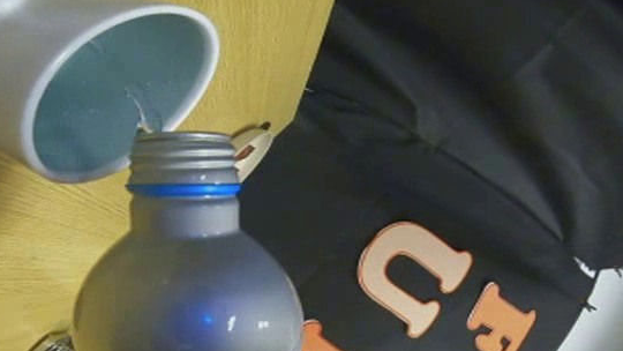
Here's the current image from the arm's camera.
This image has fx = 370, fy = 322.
Estimate how far the spot at pixel (340, 186) lies from the bottle at (187, 330) in the physical scene. Use centimeters.
Answer: 89.8cm
How far away from the viewer does the bottle at (187, 330) sit in centimeters?
Answer: 7.5cm
Depth of the spot at pixel (340, 186) from the viewer in centimeters?
Answer: 96.7cm
The spot at pixel (351, 349) is how far from the spot at pixel (165, 318) in centimeters?
Answer: 84.6cm
